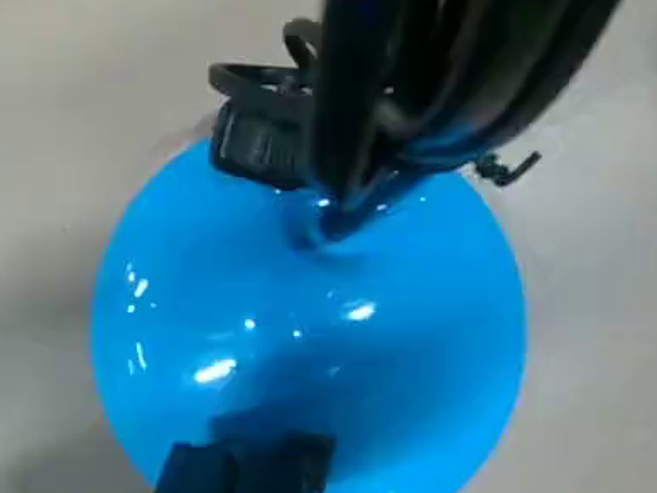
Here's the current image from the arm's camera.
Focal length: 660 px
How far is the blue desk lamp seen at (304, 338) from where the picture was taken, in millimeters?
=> 207 millimeters
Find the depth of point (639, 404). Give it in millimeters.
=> 228 millimeters
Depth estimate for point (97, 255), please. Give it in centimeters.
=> 20.7 centimeters
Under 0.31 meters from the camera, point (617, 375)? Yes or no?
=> Yes
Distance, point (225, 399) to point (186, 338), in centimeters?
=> 2.3 centimeters
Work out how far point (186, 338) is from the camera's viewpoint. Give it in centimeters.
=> 20.1 centimeters
